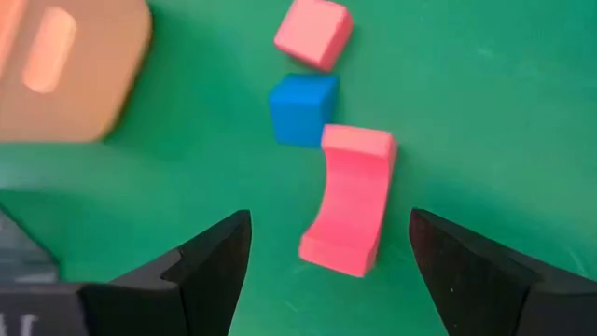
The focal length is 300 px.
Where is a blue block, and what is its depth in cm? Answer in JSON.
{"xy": [303, 97], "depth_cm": 15.6}
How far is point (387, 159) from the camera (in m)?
0.133
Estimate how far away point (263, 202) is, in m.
0.184
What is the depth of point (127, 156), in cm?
23.7
